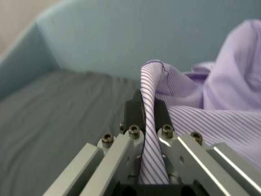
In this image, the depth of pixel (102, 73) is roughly 81.0 centimeters.
